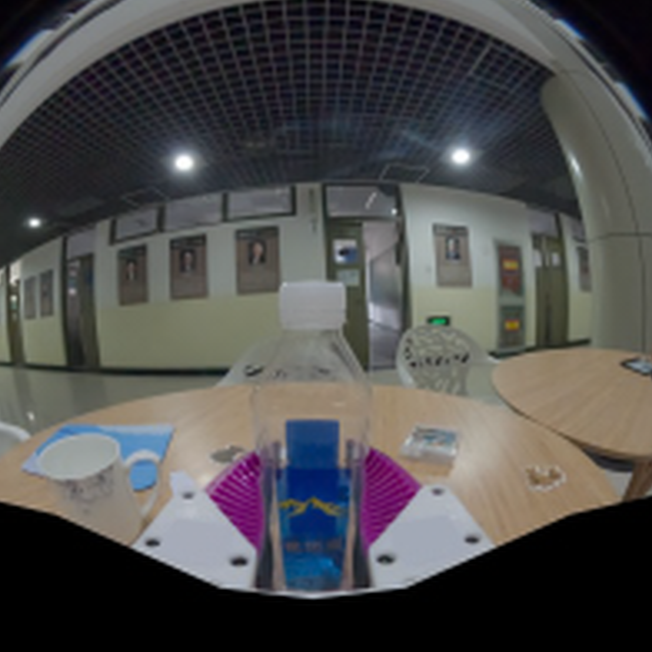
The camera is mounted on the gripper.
Input: Does point (x=347, y=277) sit beyond the 2 metres mark from the camera?
Output: Yes
Input: how far point (x=154, y=274) from point (x=507, y=523)
Measure in m. Digits only.
Output: 4.24
Input: In terms of distance to the camera, which is greater: point (x=277, y=207) or point (x=507, y=523)?
Output: point (x=277, y=207)
Input: Which is the more distant of point (x=464, y=480) and point (x=287, y=194)?
Output: point (x=287, y=194)
Input: Quick check: how far is point (x=347, y=277) from point (x=287, y=194)? Measure in m. Digits only.
Output: 1.36
Input: I need the actual distance from point (x=187, y=291) to point (x=464, y=480), not the on-screen one. Measure in m. Digits only.
Output: 3.84
Input: How much distance separates the camera from point (x=187, y=291)? Measure in m. Digits only.
Output: 3.55
Input: How far does the camera sit from point (x=154, y=274)? Measure in m. Digits only.
Output: 3.47
